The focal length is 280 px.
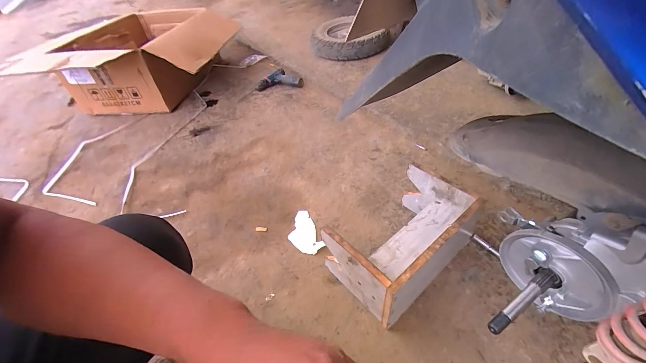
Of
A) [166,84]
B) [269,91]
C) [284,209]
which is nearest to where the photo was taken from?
[284,209]

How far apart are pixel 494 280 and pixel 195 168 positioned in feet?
3.02

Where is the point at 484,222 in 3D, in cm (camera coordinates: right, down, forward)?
(42.1, 10.8, 73.9)

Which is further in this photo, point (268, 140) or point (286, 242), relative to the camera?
point (268, 140)

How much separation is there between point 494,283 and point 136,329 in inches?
26.51

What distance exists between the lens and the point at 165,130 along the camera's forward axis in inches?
45.98

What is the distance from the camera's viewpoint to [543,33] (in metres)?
0.12

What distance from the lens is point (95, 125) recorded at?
1300 millimetres

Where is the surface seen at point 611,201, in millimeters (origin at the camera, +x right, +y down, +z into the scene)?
(224, 15, 221)

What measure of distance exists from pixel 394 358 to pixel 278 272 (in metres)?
0.31

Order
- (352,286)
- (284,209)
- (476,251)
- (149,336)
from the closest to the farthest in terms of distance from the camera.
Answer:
(149,336), (352,286), (476,251), (284,209)

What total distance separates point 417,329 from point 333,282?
0.647 ft

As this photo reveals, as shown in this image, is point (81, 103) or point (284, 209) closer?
point (284, 209)

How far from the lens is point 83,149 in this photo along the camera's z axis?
1.14 m

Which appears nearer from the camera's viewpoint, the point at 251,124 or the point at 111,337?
the point at 111,337

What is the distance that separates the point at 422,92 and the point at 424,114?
18.0 cm

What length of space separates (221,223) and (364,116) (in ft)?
2.19

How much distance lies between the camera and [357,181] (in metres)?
0.87

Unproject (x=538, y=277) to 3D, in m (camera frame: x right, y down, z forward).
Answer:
(0.293, 0.131, 0.387)

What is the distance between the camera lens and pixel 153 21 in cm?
161.8

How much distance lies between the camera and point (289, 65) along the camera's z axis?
1.52 m

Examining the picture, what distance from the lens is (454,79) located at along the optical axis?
49.39 inches

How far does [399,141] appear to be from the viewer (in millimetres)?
1007
